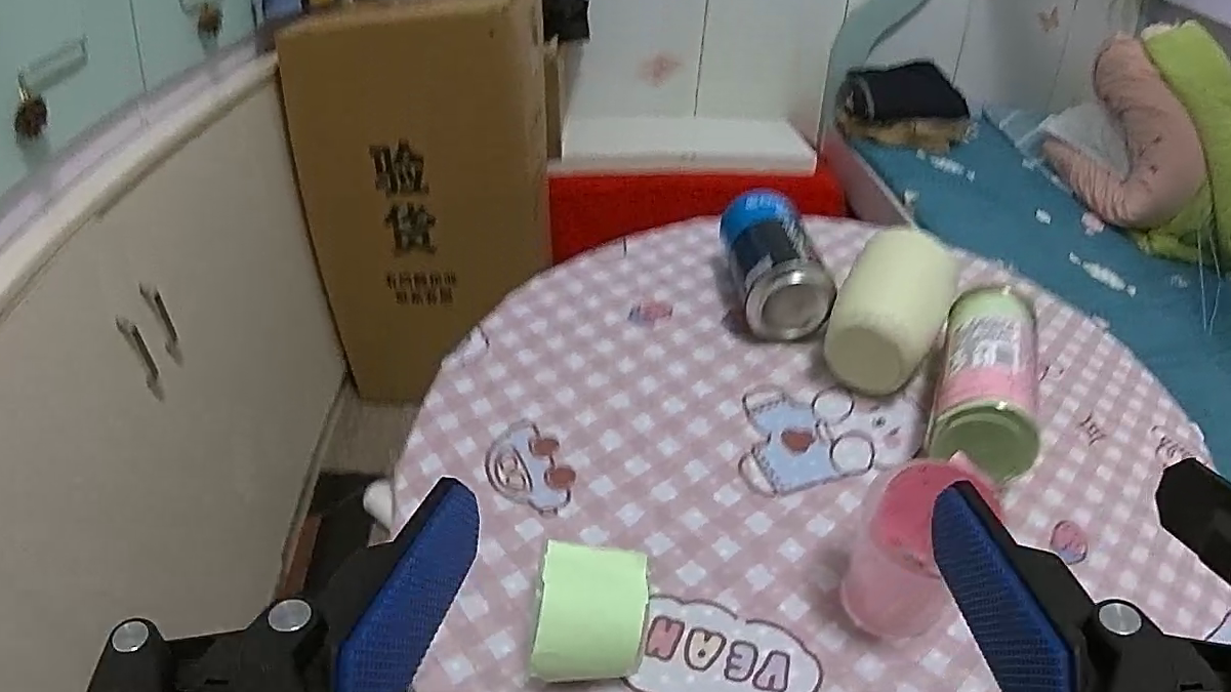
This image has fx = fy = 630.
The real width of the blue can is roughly 6.1 cm.
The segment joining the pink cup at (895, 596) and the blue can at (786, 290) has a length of 22.3 cm.
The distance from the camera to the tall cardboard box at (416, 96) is 90.6 cm.
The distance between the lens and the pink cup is 24.3 cm.
